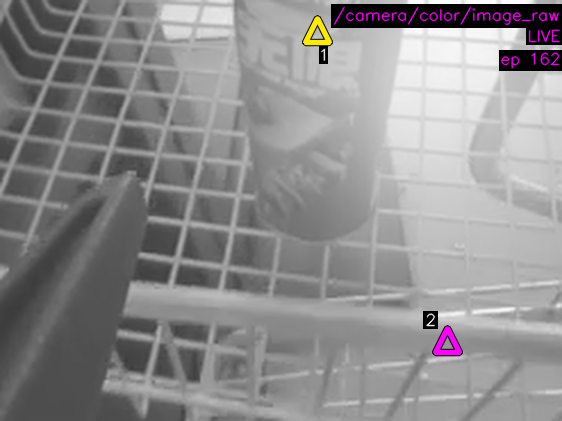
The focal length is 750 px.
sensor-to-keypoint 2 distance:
20.0 cm.
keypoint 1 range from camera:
26.9 cm.
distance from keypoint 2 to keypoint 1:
12.7 cm.
